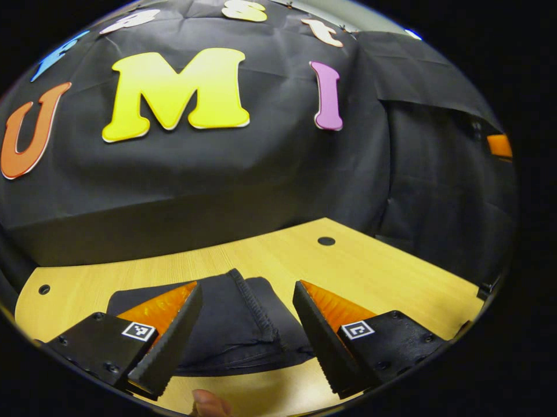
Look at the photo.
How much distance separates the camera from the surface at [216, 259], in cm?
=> 43.6 cm
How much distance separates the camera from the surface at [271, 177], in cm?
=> 50.2 cm
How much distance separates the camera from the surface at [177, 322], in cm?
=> 7.3 cm
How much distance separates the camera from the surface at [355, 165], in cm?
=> 69.8 cm
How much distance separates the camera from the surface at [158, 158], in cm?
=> 32.5 cm
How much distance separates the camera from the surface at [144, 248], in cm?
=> 38.3 cm
